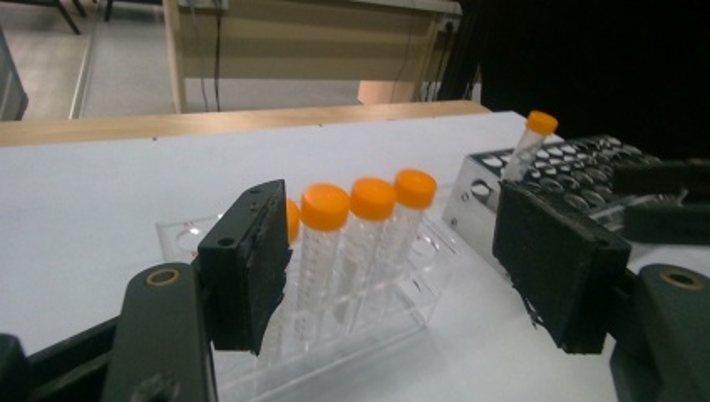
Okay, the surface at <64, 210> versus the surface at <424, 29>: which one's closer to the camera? the surface at <64, 210>
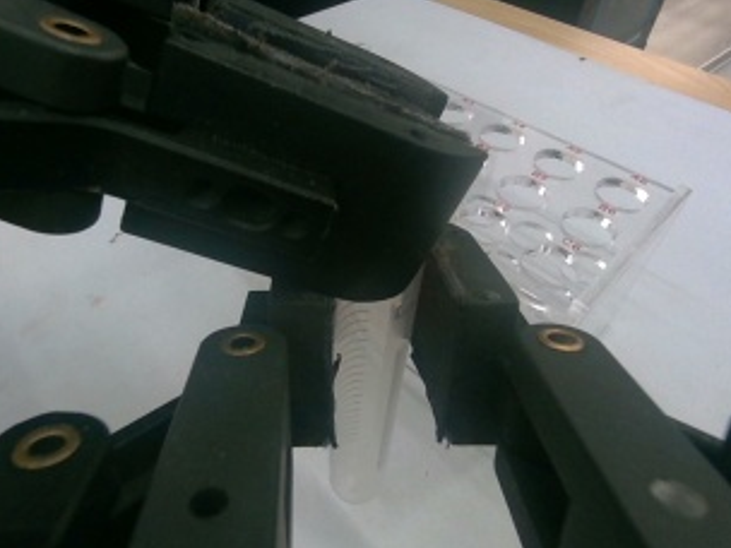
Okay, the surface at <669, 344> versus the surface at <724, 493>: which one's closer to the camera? the surface at <724, 493>
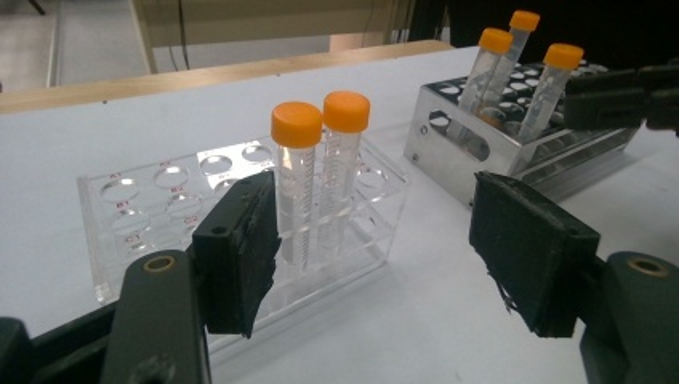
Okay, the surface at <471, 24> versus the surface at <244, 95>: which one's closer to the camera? the surface at <244, 95>
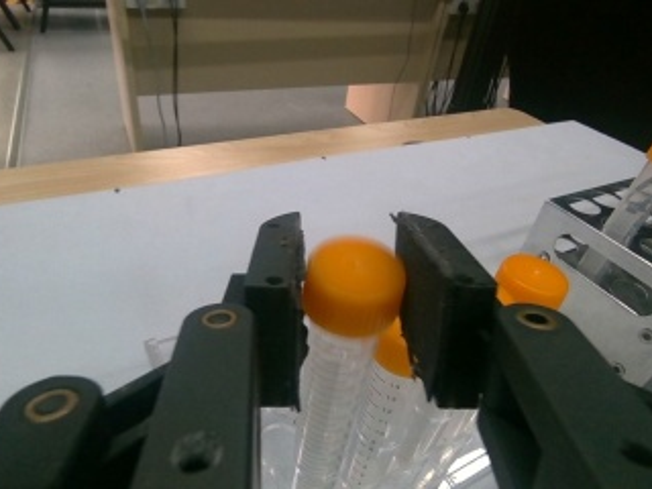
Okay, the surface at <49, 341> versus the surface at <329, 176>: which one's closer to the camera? the surface at <49, 341>
